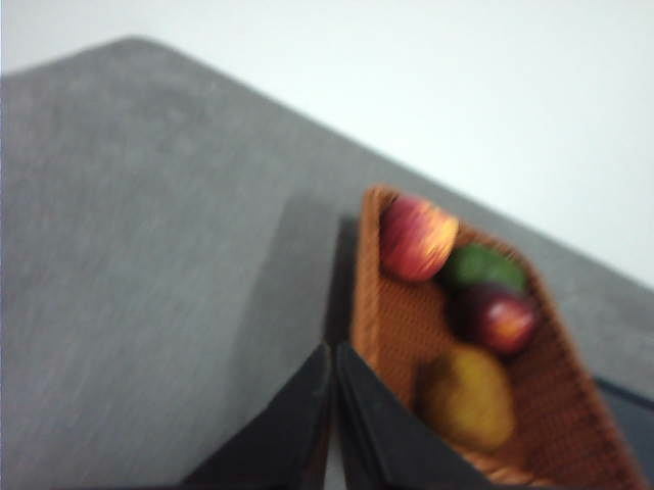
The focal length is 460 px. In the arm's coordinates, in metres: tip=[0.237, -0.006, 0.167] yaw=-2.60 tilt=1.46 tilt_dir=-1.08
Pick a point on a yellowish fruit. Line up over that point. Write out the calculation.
Yellowish fruit: pixel (469, 396)
Spot straight below the gripper: below the image
Offset right in the image ≈ 0.129 m
Offset up in the image ≈ 0.116 m
Image right, in the arm's axes = (cos(yaw), sin(yaw)) = (cos(-2.60), sin(-2.60)) = (-0.857, -0.516)
Image up, in the arm's axes = (-sin(yaw), cos(yaw)) = (0.516, -0.857)
Move = offset right * image right + offset up * image up = 0.129 * (-0.857, -0.516) + 0.116 * (0.516, -0.857) = (-0.051, -0.166) m
Target = tip + move = (0.237, -0.006) + (-0.051, -0.166) = (0.186, -0.172) m
Length of the move = sqrt((-0.051)^2 + (-0.166)^2) = 0.174 m
Already lined up (within 0.02 m)? 0.174 >= 0.02, so no
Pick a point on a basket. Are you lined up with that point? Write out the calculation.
Basket: pixel (388, 327)
Spot straight below the gripper: below the image
Offset right in the image ≈ 0.100 m
Offset up in the image ≈ 0.203 m
Image right, in the arm's axes = (cos(yaw), sin(yaw)) = (cos(-2.60), sin(-2.60)) = (-0.857, -0.516)
Image up, in the arm's axes = (-sin(yaw), cos(yaw)) = (0.516, -0.857)
Move = offset right * image right + offset up * image up = 0.100 * (-0.857, -0.516) + 0.203 * (0.516, -0.857) = (0.019, -0.226) m
Target = tip + move = (0.237, -0.006) + (0.019, -0.226) = (0.256, -0.232) m
Length of the move = sqrt(0.019^2 + (-0.226)^2) = 0.227 m
Lined up (within 0.02 m)? 0.227 >= 0.02, so no
